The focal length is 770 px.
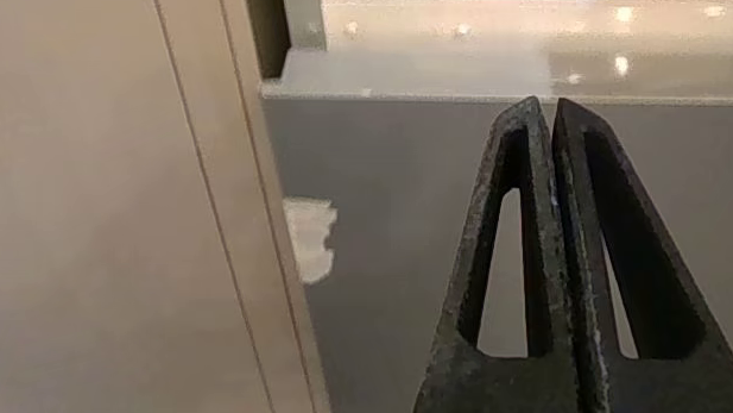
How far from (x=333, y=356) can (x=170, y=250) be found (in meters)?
0.201

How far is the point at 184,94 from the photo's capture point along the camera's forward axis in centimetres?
67.7

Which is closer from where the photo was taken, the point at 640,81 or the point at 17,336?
the point at 640,81

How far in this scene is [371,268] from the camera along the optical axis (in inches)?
25.85

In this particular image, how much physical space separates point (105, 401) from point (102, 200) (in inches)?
13.74

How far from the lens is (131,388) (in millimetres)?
990

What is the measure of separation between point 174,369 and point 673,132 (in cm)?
65.6

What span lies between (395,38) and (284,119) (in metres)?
0.104

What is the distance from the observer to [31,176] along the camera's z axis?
770 millimetres

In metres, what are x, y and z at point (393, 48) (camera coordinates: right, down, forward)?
(0.022, -0.121, 0.579)

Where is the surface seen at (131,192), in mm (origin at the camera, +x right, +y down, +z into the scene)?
(-216, -16, 764)

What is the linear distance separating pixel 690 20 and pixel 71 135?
1.766 feet

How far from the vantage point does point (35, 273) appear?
0.867 metres

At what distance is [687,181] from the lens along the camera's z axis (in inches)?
21.51

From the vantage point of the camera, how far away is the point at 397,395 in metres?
0.774

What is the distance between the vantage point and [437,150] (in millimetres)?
562

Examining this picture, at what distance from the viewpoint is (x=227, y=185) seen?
74.0cm

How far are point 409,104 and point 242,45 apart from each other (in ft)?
0.562

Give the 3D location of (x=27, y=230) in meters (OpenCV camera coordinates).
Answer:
(-0.329, 0.020, 0.821)

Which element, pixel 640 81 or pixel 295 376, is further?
pixel 295 376
